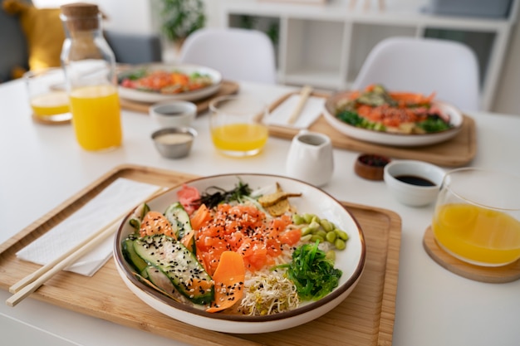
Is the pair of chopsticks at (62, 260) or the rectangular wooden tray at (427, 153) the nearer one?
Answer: Going with the pair of chopsticks.
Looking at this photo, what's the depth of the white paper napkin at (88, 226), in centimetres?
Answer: I'd say 64.7 cm.
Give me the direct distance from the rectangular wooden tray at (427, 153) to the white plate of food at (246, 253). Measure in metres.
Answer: About 0.374 m apart.
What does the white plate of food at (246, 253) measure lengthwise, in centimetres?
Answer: Somewhere around 24.7 cm.
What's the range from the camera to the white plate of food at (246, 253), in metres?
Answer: Close to 0.566 m.
